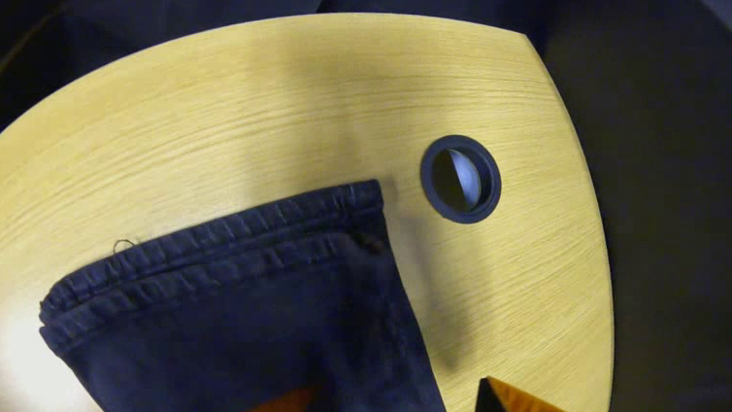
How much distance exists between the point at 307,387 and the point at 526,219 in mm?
167

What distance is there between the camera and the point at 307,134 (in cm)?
14.9

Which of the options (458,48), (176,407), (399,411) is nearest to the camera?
(176,407)

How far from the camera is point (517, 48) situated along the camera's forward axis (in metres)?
0.207

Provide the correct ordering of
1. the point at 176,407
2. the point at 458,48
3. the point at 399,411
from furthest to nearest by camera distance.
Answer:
the point at 458,48, the point at 399,411, the point at 176,407

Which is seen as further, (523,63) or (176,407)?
(523,63)

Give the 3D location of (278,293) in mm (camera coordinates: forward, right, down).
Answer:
(124, -39, 41)

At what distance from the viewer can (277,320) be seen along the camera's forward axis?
0.396ft

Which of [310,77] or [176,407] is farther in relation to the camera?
[310,77]

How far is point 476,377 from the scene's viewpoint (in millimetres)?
152

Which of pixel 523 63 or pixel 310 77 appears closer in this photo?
pixel 310 77

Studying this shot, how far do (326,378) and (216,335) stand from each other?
0.055m

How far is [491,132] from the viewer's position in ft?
0.593

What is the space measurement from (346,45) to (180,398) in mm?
223

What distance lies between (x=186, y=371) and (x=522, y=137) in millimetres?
243

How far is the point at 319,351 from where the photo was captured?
0.406ft

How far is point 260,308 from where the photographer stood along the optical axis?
0.391 ft

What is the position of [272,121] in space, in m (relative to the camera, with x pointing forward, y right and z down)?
(0.145, -0.047, -0.048)

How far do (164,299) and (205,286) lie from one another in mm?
21

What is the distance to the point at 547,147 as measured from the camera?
194 mm

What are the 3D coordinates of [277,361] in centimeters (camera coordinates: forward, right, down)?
(11.5, -4.1, 7.4)

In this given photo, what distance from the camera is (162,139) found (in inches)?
5.06

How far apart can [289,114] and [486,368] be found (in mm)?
199
